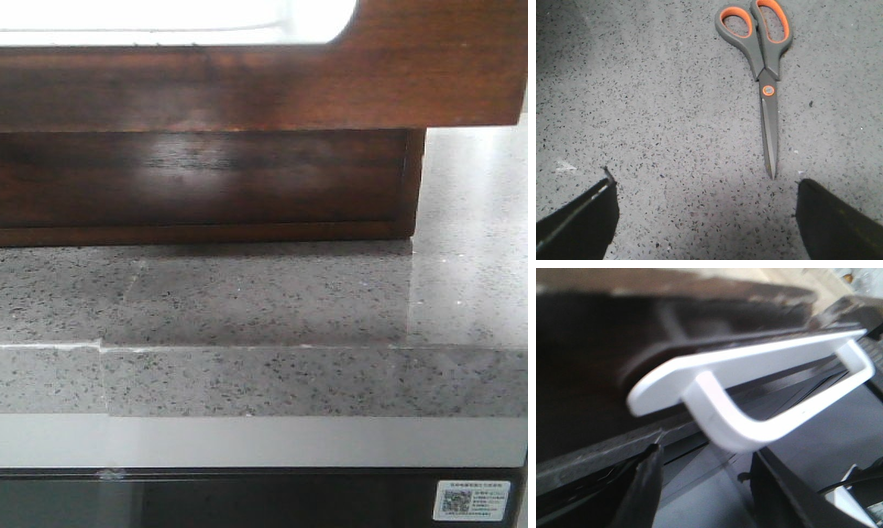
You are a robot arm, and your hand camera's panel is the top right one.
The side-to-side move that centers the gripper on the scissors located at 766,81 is 2in to the right.
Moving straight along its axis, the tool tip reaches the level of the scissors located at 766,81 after 6in.
